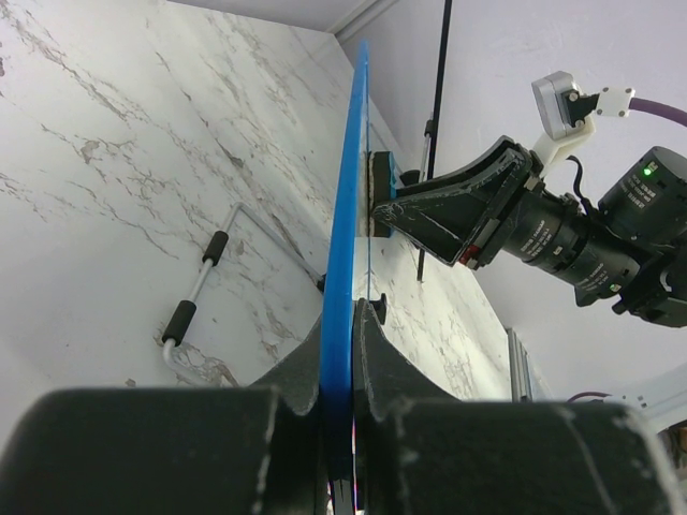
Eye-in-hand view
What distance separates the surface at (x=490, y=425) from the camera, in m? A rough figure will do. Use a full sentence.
The camera sees the surface at (x=490, y=425) at a depth of 0.03m.

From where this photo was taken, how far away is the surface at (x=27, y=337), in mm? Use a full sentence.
The distance between the lens and the surface at (x=27, y=337) is 175mm.

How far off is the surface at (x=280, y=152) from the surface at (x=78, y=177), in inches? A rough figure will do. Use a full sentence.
The direct distance between the surface at (x=78, y=177) and the surface at (x=280, y=152) works out to 9in.

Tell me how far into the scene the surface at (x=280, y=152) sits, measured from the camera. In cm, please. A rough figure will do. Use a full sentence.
Looking through the camera, the surface at (x=280, y=152) is about 42cm away.

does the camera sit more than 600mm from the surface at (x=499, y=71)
yes

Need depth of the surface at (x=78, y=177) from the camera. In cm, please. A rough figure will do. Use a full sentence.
The range from the camera to the surface at (x=78, y=177) is 23cm.

